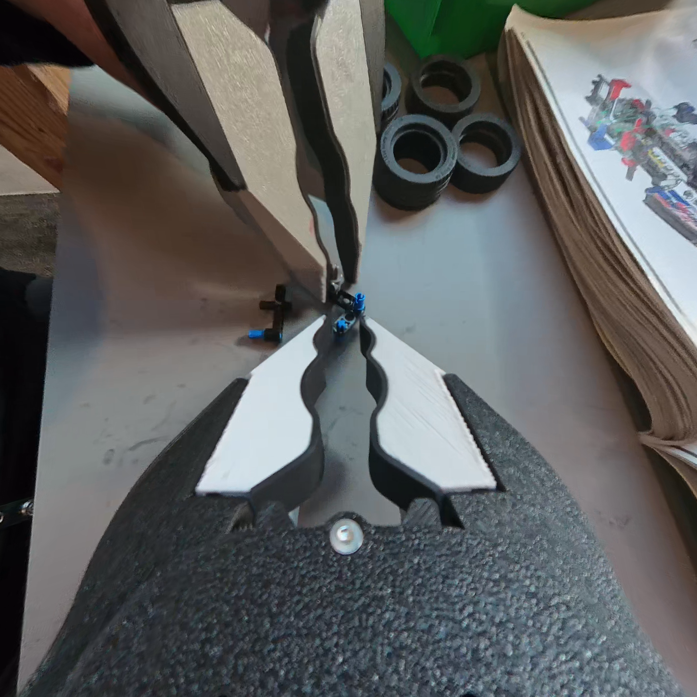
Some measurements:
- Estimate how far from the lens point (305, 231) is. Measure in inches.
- 4.6 in
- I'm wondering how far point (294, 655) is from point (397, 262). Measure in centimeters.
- 16.0 cm
